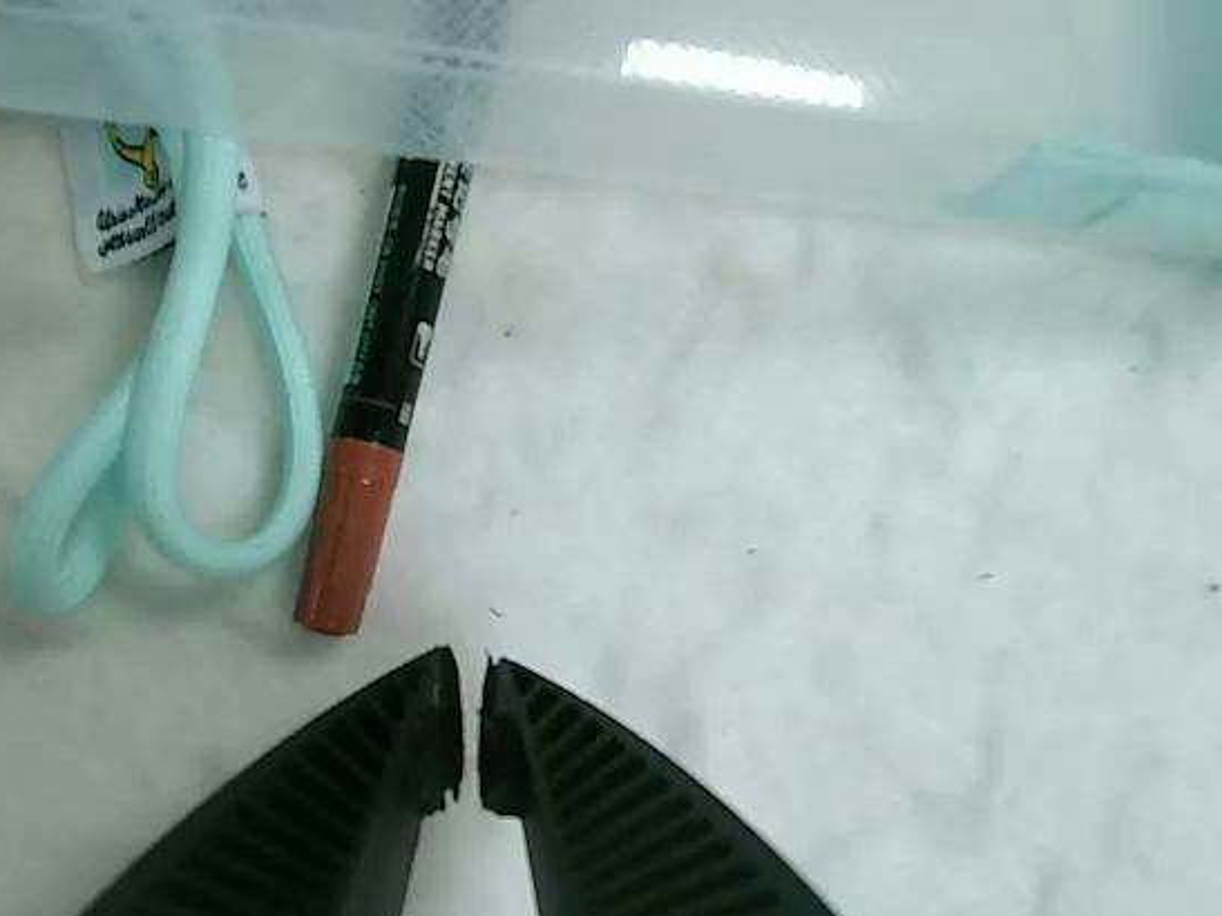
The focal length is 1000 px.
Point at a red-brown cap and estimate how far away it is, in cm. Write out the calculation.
Position in the image: (347, 544)
Edge pixels: (323, 633), (369, 442)
Apparent span = sqrt((369 - 323)**2 + (633 - 442)**2) = 196 px
Actual span ~ 2.9 cm
Distance from the camera = focal length * actual span / apparent span = 1000 * 2.9 / 196 = 14.8 cm
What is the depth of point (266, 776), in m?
0.110
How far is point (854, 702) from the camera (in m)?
0.171
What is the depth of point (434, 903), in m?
0.158
